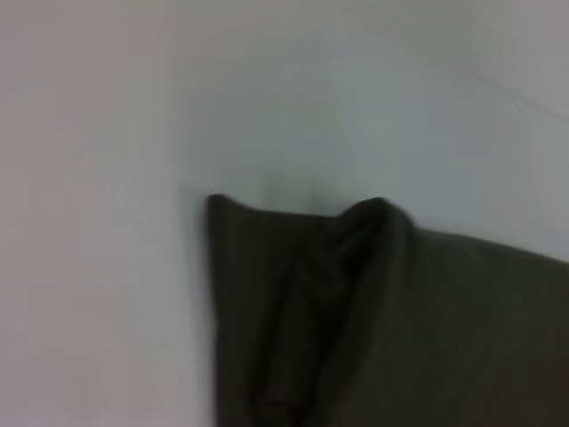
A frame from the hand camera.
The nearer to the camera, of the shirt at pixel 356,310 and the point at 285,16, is the shirt at pixel 356,310.
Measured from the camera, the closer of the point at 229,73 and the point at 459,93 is the point at 229,73.
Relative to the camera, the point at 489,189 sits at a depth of 17 inches.
